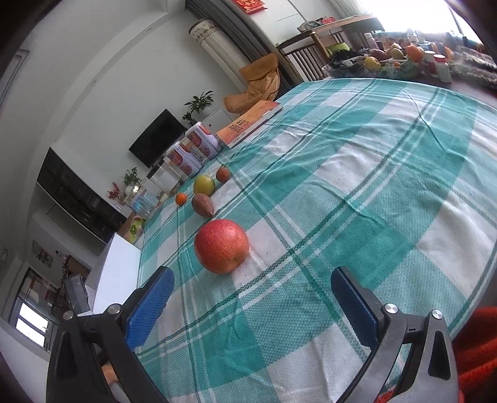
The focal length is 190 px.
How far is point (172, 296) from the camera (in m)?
0.28
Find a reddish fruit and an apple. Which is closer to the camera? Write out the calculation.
Reddish fruit: at (223, 174), depth ≈ 41.0 cm
Apple: at (221, 242), depth ≈ 20.6 cm
Depths: 20.6 < 41.0
Closer: apple
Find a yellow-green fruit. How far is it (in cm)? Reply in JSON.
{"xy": [204, 183], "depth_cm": 40.3}
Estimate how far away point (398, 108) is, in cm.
21.9
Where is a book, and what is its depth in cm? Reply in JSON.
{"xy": [263, 111], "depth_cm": 52.5}
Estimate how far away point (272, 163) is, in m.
0.34
